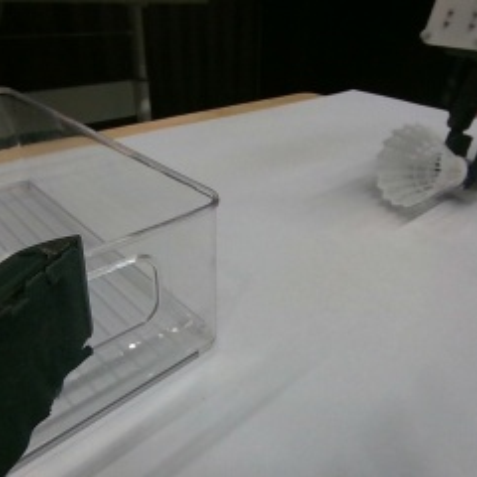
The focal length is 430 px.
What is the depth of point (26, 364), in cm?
6.9
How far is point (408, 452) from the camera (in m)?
0.17
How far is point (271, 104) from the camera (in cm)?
70.2
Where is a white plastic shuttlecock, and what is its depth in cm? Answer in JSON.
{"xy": [422, 171], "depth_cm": 35.8}
